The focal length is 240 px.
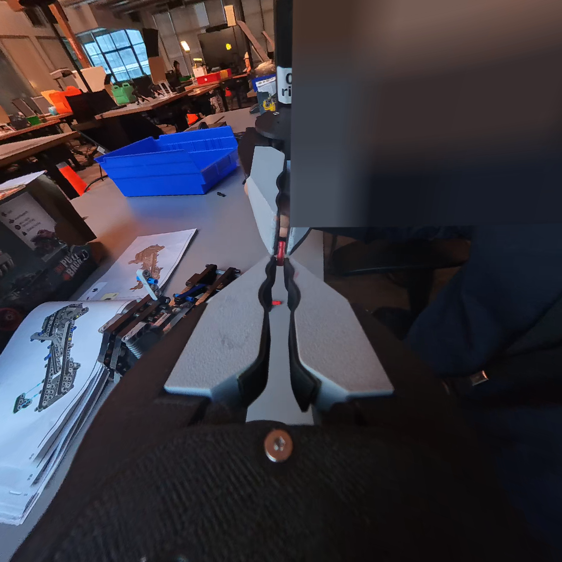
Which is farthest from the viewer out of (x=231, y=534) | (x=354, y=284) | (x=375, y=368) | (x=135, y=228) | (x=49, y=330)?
(x=354, y=284)

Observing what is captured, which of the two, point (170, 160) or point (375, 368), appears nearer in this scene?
point (375, 368)

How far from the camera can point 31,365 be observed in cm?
24.5

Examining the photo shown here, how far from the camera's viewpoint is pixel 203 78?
4272 mm

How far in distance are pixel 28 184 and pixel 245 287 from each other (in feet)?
1.354

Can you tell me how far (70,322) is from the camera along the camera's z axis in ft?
0.874

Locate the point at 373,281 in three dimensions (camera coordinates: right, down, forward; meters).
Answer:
(0.511, 0.001, 1.300)

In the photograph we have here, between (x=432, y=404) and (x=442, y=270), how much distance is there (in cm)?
91.5

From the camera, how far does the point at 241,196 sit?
0.527m

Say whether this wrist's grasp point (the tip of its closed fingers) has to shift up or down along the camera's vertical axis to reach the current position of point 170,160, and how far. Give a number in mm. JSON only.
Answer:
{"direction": "up", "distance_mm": 250}

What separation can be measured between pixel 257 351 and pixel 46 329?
321 mm

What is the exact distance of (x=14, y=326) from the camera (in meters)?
0.286

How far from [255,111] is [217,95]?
4.307m

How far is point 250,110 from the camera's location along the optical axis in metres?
1.319

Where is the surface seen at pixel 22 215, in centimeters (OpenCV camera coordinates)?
(-33.6, -8.5, 30.6)

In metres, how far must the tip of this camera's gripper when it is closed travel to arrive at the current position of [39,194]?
0.397

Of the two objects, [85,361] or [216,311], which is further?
[85,361]

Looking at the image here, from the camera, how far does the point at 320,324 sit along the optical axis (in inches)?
3.35

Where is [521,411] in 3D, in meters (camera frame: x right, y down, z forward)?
(0.171, 0.093, 0.168)

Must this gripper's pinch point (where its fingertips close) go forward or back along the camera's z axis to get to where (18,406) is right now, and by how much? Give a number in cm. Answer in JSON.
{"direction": "forward", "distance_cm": 7.3}

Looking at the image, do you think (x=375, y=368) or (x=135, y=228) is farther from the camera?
(x=135, y=228)

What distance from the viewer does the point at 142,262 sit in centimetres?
39.3

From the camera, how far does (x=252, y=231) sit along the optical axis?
410 millimetres

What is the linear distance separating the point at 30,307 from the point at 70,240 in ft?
0.380

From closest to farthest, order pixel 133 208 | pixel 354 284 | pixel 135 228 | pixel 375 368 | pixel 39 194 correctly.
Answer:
pixel 375 368 < pixel 39 194 < pixel 135 228 < pixel 133 208 < pixel 354 284

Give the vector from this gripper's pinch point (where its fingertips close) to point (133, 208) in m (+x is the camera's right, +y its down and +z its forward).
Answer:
(-0.362, -0.162, 0.425)

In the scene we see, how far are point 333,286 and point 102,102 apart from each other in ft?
13.110
